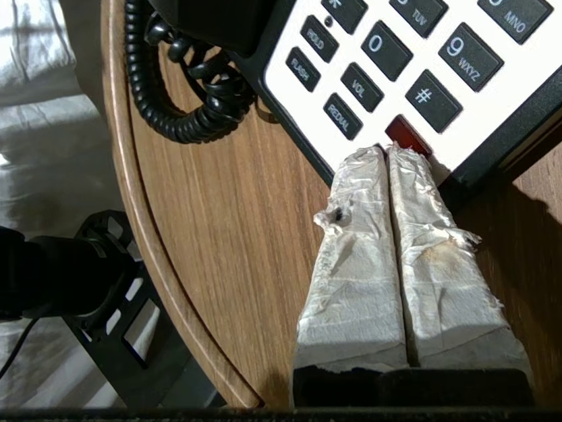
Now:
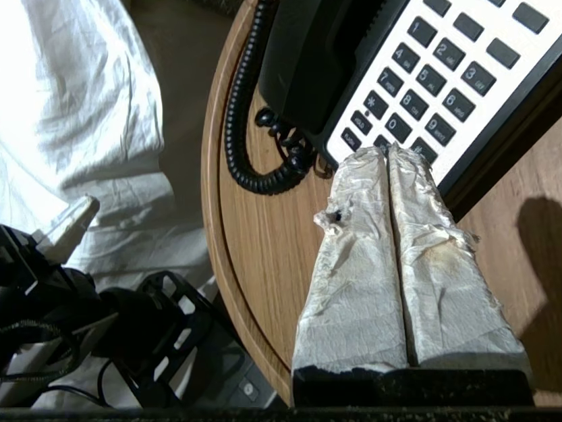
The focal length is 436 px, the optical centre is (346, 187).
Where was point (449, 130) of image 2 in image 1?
[487, 62]
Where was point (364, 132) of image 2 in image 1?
[325, 56]
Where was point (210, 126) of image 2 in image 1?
[111, 37]
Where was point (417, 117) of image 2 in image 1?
[421, 32]
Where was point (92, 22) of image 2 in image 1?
out of view
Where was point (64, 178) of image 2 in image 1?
out of view
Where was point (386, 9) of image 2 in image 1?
out of view
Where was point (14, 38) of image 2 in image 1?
out of view
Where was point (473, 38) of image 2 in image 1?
out of view
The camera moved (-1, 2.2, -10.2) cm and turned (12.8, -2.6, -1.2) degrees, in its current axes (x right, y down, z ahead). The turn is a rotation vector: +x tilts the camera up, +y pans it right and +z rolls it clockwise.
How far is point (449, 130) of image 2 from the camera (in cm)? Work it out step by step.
Match in image 1: (487, 62)
Lens distortion: small
Without the rotation = (487, 62) rotated by (-12.8, 2.6, 1.2) degrees = (505, 165)
Parallax in x = 505 − 449 = 56 px
Pixels from centre = 505 − 346 = 159 px
Depth = (focal length × move right − pixels from centre × move ahead) / parallax = (436 × (-1) − 159 × (-10.2)) / 56 = (-436 − (-1621.8)) / 56 = 1185.8 / 56 = 21.2 cm
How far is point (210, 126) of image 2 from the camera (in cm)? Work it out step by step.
Match in image 1: (111, 37)
Lens distortion: small
Without the rotation = (111, 37) rotated by (-12.8, 2.6, 1.2) degrees = (149, 138)
Parallax in x = 149 − 210 = -61 px
Pixels from centre = 149 − 346 = -197 px
Depth = (focal length × move right − pixels from centre × move ahead) / parallax = (436 × (-1) − (-197) × (-10.2)) / (-61) = (-436 − 2009.4) / (-61) = -2445.4 / (-61) = 40.1 cm
